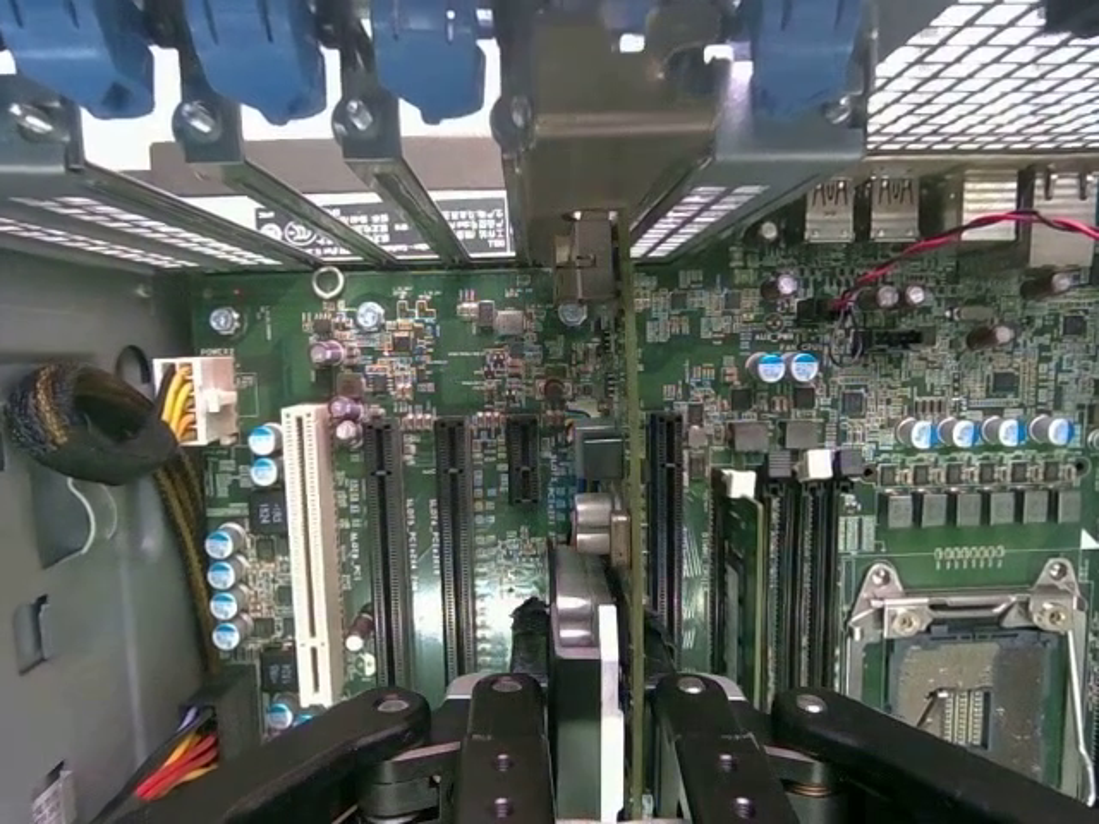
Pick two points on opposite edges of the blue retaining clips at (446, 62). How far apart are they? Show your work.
Actual size ≈ 1.2 cm
Edge pixels: (376, 62), (485, 62)
Size in pixels = 485 − 376 = 109 px
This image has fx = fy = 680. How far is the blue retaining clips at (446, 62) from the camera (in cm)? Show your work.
Distance from the camera = focal length × actual size / size in pixels = 680 × 1.2 / 109 = 7.5 cm
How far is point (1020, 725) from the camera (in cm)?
21.0
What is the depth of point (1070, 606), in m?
0.205
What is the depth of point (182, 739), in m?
0.175
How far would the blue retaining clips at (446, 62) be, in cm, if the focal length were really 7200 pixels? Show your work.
Distance from the camera = focal length × actual size / size in pixels = 7200 × 1.2 / 109 = 79.3 cm
